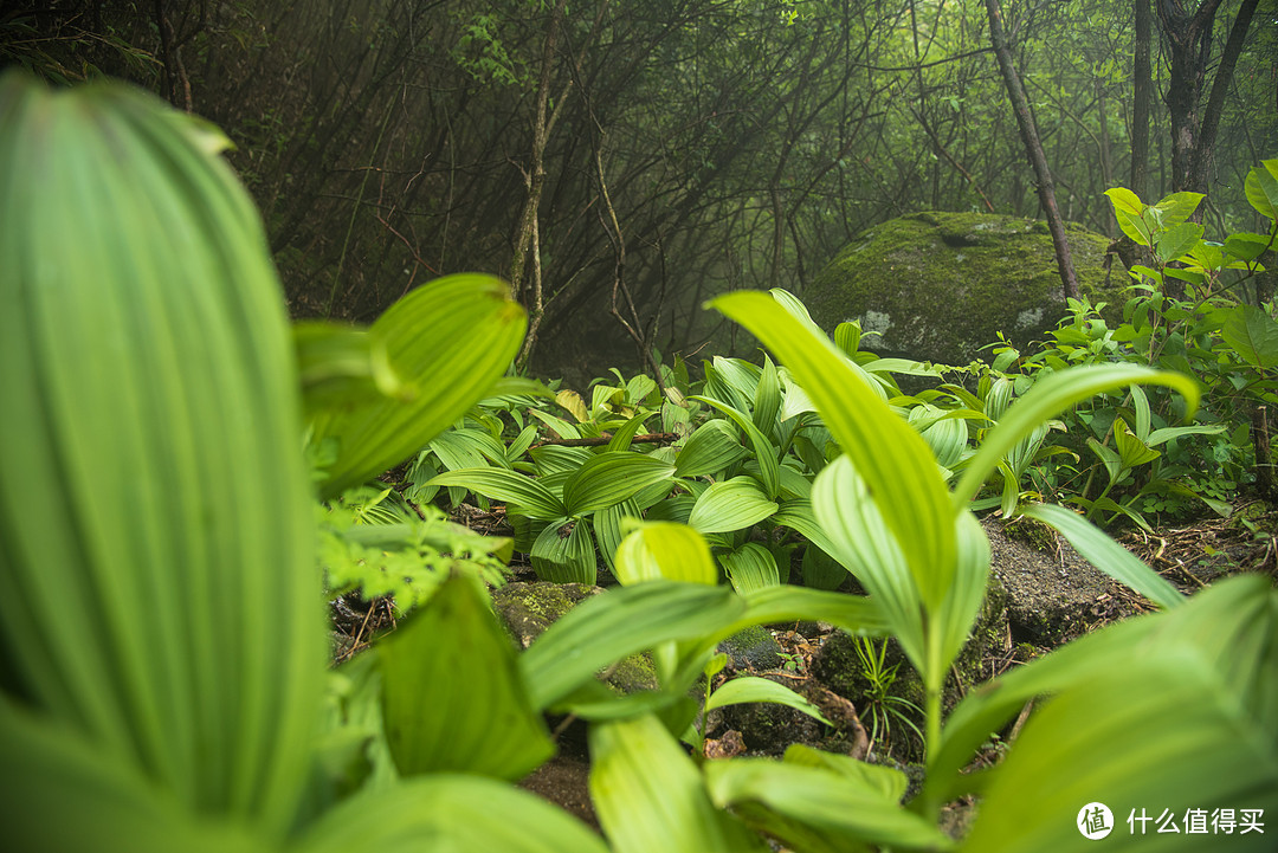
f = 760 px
The length of the gray rock seen at (956, 284) is what?
[A] 0.99 m
[B] 1.60 m
-> B
